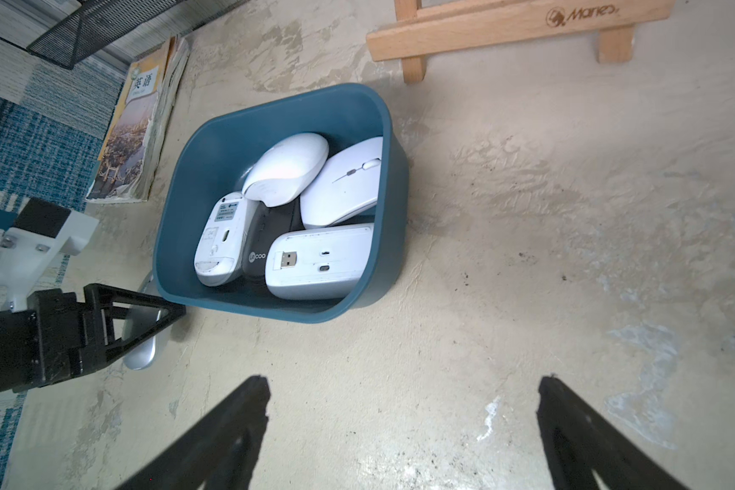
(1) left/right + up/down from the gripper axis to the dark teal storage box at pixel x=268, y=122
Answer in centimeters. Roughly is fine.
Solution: The alignment correction needed for the dark teal storage box at pixel x=268, y=122 in the gripper's own frame is 13 centimeters to the left and 5 centimeters up.
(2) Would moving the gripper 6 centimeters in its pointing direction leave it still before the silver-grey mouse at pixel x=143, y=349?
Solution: yes
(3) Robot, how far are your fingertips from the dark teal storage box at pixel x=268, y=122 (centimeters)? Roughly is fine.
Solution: Around 26 centimeters to the dark teal storage box at pixel x=268, y=122.
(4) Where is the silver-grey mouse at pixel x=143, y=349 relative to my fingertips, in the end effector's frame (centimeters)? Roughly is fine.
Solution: In the tool frame, the offset from the fingertips to the silver-grey mouse at pixel x=143, y=349 is 26 centimeters to the left, 14 centimeters down and 15 centimeters forward.
